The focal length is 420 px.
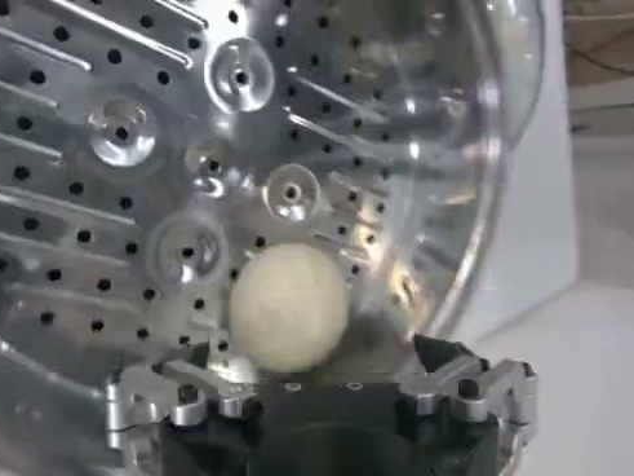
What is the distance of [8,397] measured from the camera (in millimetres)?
163

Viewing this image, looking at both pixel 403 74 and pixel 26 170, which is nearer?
pixel 26 170

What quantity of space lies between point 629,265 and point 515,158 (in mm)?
283

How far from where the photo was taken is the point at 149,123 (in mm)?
219

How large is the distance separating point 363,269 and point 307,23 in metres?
0.156

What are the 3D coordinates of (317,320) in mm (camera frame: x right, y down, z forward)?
(0, 44, 224)

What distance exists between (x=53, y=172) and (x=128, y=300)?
77 mm

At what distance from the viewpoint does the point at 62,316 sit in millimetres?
213

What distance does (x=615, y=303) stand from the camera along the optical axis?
59.1 centimetres

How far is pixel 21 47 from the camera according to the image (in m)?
0.186

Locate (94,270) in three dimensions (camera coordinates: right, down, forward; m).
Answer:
(-0.119, 0.018, 0.219)

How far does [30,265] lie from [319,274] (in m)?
0.150

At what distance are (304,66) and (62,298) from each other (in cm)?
18.9

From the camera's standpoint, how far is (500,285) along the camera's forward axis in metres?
0.576

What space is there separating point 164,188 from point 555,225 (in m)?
0.577

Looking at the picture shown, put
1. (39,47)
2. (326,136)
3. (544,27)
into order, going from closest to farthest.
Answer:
1. (39,47)
2. (326,136)
3. (544,27)

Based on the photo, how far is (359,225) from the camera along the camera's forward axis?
281mm

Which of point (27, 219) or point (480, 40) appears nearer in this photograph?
point (27, 219)

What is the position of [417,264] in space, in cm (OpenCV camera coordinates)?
(6.3, 1.7, 26.9)

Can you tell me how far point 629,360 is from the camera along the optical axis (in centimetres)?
49.1

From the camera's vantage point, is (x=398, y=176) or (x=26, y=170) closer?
(x=26, y=170)

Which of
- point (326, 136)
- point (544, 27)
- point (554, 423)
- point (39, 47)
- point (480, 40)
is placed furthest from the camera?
point (544, 27)

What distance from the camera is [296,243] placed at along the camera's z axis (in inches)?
10.48
